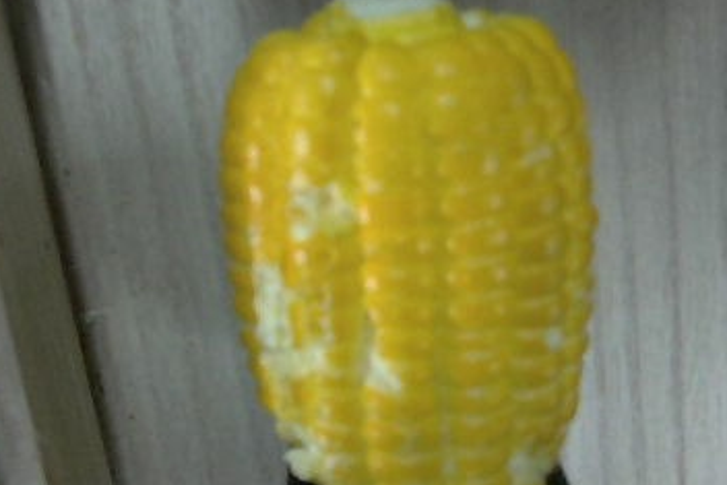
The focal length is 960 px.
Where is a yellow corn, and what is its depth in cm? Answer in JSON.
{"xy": [409, 219], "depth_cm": 10.9}
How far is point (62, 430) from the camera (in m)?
0.163
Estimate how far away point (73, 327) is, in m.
0.180
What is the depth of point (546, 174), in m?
0.114
